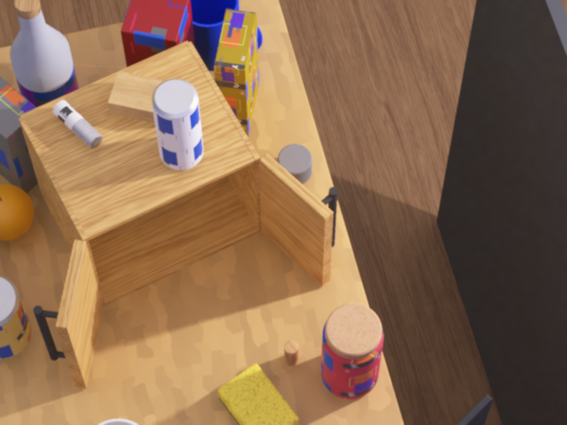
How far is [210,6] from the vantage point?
7.427ft

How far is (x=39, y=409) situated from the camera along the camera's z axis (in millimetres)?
2046

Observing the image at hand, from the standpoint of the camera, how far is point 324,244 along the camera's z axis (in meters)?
2.001

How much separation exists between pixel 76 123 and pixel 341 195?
1306 millimetres

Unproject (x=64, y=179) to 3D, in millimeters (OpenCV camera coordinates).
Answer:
(-264, -40, 1962)

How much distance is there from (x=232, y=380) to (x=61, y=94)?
43.0 cm

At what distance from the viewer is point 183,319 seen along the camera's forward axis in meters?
2.099

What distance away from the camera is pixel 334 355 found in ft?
6.356

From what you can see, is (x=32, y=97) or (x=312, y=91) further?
(x=312, y=91)

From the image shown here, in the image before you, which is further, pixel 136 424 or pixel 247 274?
pixel 247 274

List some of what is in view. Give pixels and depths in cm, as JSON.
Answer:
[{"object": "cylinder", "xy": [296, 161], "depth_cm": 216.0}, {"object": "bottle", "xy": [40, 57], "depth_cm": 202.7}]

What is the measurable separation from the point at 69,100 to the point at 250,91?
26.7 cm

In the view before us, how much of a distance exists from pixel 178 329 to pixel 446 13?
151.5cm

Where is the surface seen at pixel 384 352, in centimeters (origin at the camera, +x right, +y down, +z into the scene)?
(19.1, 26.5, 307.5)

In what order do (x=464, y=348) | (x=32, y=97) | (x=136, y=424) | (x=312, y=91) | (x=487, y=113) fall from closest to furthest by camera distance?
1. (x=136, y=424)
2. (x=32, y=97)
3. (x=487, y=113)
4. (x=464, y=348)
5. (x=312, y=91)

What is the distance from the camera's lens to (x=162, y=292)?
2116 millimetres

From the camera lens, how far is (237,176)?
211.9 centimetres

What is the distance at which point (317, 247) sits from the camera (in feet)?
6.648
